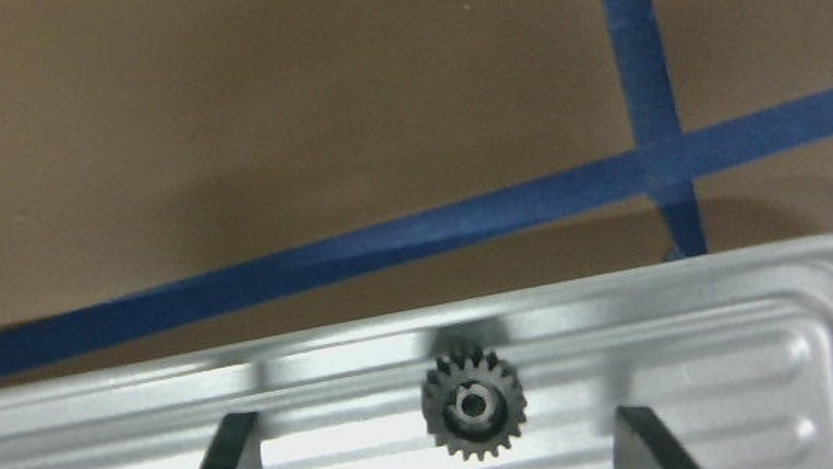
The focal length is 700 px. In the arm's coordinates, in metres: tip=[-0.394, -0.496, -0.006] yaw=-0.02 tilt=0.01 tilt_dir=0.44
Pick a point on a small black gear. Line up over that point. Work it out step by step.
Small black gear: pixel (475, 403)
Going straight down, the gripper lands at: (434, 436)
Offset right in the picture ≈ 0.007 m
Offset up in the picture ≈ 0.013 m
Picture right, in the arm's axes = (cos(yaw), sin(yaw)) = (cos(-0.02), sin(-0.02)) = (1.000, -0.020)
Picture up, in the arm's axes = (-sin(yaw), cos(yaw)) = (0.020, 1.000)
Move = offset right * picture right + offset up * picture up = 0.007 * (1.000, -0.020) + 0.013 * (0.020, 1.000) = (0.007, 0.013) m
New position = tip + move = (-0.394, -0.496) + (0.007, 0.013) = (-0.387, -0.483) m
Length of the move = sqrt(0.007^2 + 0.013^2) = 0.015 m
Lined up before the move (within 0.02 m)? 0.015 < 0.02, so yes
